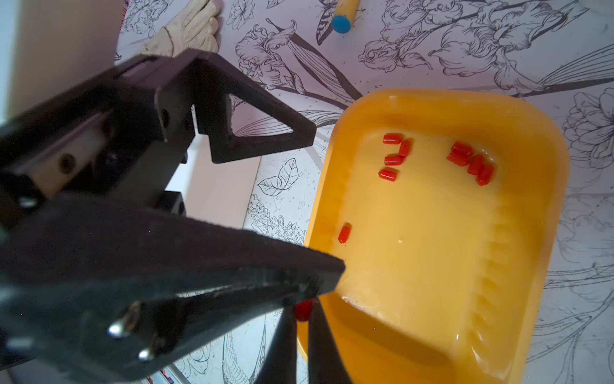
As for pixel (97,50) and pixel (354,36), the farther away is pixel (354,36).
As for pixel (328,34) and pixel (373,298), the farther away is pixel (328,34).
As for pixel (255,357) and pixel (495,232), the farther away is pixel (255,357).
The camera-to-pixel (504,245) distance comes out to 18.0 cm.
